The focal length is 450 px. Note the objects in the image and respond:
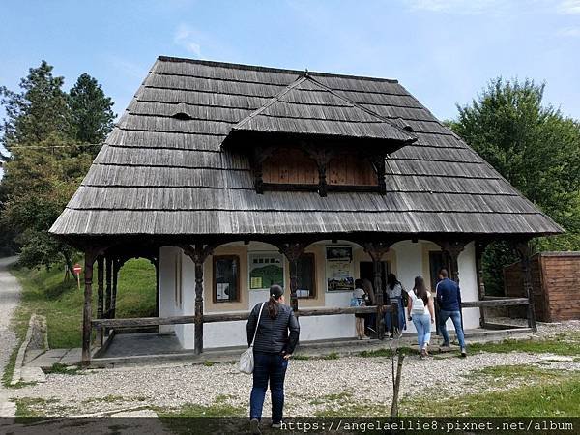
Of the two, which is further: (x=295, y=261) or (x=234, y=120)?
(x=234, y=120)

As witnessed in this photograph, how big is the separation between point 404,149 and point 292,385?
7.77 m

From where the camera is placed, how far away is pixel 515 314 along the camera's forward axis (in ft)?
46.1

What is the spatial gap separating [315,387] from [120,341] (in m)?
6.71

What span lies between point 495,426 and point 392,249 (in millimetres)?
6870

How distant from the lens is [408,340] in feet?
33.1

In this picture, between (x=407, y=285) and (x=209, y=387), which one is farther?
(x=407, y=285)

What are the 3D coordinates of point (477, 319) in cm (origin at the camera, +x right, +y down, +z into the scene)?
(488, 266, 1185)

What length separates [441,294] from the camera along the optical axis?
867cm

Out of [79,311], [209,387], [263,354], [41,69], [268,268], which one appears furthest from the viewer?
[41,69]

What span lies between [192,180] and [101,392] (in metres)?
4.55

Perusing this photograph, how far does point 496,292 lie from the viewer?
15820 millimetres

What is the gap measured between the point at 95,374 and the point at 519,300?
929cm

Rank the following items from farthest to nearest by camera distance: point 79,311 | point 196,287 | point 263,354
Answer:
point 79,311
point 196,287
point 263,354

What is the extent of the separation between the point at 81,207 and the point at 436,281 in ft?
27.8

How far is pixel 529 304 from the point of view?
10.8 m

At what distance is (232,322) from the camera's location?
964cm

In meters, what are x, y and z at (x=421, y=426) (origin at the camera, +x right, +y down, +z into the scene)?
(1.33, 2.11, 4.59)

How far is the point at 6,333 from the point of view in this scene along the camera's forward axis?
1270 cm

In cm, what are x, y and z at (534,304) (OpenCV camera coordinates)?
(642, 230, 1195)

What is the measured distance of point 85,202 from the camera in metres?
8.33

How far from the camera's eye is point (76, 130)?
37.2 m

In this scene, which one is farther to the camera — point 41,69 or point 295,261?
point 41,69
